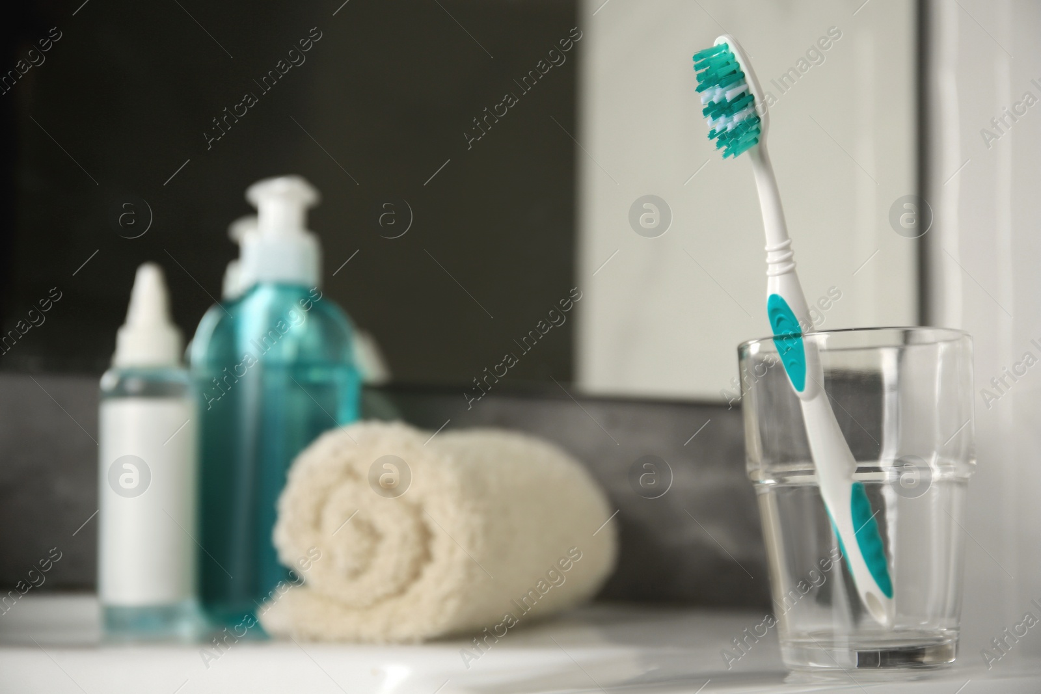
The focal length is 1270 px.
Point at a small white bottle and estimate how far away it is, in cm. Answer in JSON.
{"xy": [148, 475], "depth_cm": 49.3}
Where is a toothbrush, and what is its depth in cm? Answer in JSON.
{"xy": [794, 322], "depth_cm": 39.5}
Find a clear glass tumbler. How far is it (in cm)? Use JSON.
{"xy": [898, 478], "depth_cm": 39.4}
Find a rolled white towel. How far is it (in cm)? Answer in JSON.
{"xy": [435, 534], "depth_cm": 45.7}
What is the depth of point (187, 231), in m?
0.590
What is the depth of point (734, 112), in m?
0.409
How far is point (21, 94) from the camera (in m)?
0.577
